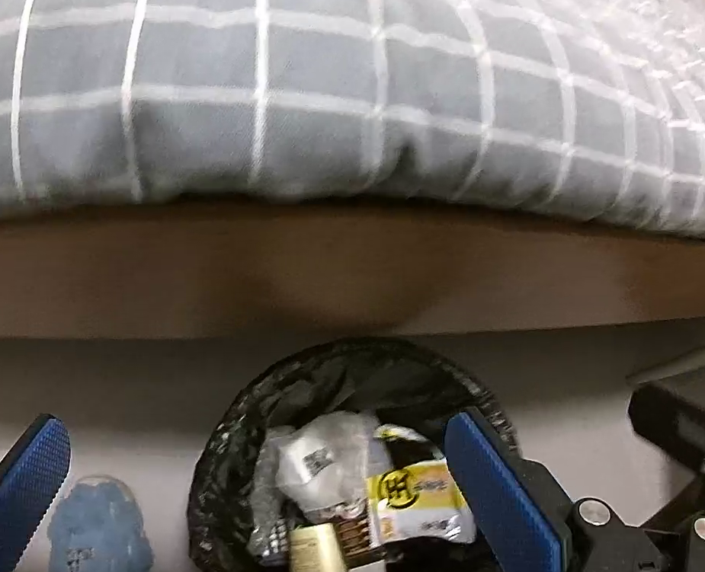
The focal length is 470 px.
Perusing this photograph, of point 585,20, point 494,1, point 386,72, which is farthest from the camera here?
point 585,20

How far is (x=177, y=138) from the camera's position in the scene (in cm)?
15.5

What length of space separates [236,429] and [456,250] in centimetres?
20.5

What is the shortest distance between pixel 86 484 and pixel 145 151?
1.583 feet

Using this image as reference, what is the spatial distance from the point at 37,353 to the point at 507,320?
1.941 feet

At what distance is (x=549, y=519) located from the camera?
7.3cm

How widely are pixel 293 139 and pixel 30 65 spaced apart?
10.9 cm

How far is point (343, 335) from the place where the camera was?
0.394 meters

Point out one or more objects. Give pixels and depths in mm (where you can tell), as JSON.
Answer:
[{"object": "grey checked cover", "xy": [222, 43], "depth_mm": 153}, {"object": "yellow-and-white packet", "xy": [420, 495], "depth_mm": 421}, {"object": "black liner", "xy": [217, 477], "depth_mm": 316}, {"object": "small box", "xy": [316, 557], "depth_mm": 430}, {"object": "crumpled clear wrapper", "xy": [325, 458]}]

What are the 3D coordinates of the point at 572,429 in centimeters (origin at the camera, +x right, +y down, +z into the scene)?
(37.8, 23.1, 70.1)

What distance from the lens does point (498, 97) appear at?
18.6 centimetres

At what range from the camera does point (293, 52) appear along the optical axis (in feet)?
0.530

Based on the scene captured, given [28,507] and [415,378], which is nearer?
[28,507]

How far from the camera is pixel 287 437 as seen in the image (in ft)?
1.449

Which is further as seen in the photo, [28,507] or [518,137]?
[518,137]

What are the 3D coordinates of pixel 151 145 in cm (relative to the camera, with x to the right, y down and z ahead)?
(-7.2, -5.3, 15.5)

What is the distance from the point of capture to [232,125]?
0.158m

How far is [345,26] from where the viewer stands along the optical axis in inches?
6.66
